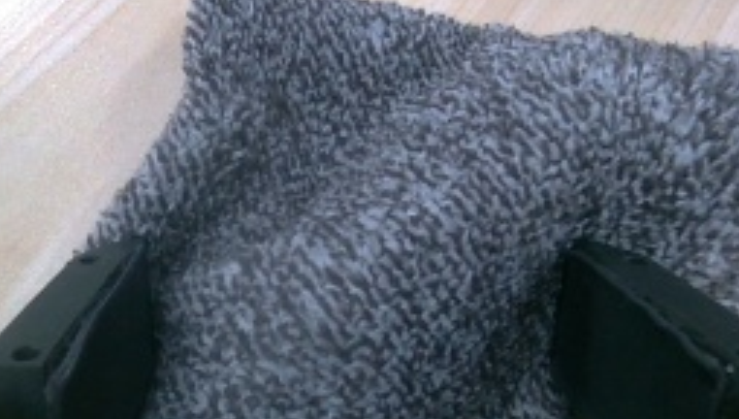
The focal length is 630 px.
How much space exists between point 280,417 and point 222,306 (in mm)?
18

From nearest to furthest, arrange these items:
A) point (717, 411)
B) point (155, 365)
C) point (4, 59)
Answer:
point (717, 411), point (155, 365), point (4, 59)

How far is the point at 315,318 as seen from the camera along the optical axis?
8.4cm

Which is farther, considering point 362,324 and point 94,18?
point 94,18

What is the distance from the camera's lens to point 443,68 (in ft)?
0.337

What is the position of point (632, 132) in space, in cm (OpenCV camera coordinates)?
(3.7, -1.1, 9.4)

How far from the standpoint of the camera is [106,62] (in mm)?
137

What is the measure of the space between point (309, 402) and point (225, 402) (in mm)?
12

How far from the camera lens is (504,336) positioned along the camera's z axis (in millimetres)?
93

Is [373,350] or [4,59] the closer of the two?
[373,350]

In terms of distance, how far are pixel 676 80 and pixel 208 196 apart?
0.229ft

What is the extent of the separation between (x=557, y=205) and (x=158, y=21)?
0.099 m

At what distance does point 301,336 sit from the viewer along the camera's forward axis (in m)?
0.084

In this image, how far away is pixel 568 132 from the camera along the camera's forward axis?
0.094 metres

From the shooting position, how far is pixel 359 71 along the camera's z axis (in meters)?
0.102

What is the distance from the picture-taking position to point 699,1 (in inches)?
6.41

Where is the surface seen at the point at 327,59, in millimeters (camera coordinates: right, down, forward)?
(-7, -24, 102)

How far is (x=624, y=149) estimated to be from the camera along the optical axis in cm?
9.4

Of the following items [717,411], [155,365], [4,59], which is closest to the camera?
[717,411]

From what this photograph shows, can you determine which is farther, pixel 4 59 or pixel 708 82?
pixel 4 59

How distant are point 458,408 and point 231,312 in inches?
1.38

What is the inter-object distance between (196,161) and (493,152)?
0.144 feet

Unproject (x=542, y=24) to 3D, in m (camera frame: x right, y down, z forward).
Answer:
(0.039, -0.043, 0.154)
